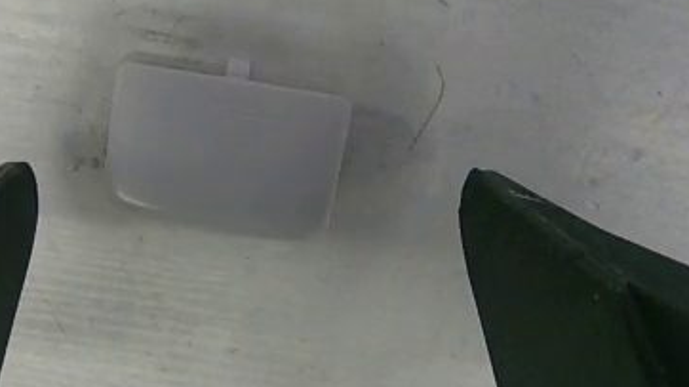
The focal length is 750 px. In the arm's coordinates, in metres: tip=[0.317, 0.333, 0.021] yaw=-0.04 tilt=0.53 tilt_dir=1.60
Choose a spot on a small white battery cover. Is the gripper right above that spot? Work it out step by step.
Small white battery cover: at (231, 145)
Spot straight below the gripper: (249, 154)
Offset right in the image: about -0.004 m
Offset up in the image: about 0.002 m
Image right, in the arm's axes = (cos(yaw), sin(yaw)) = (cos(-0.04), sin(-0.04)) = (0.999, -0.040)
Image up, in the arm's axes = (-sin(yaw), cos(yaw)) = (0.040, 0.999)
Move = offset right * image right + offset up * image up = -0.004 * (0.999, -0.040) + 0.002 * (0.040, 0.999) = (-0.004, 0.002) m
Target = tip + move = (0.317, 0.333) + (-0.004, 0.002) = (0.313, 0.335) m
Distance to move = sqrt((-0.004)^2 + 0.002^2) = 0.004 m
Lined up (within 0.02 m)? 0.004 < 0.02, so yes
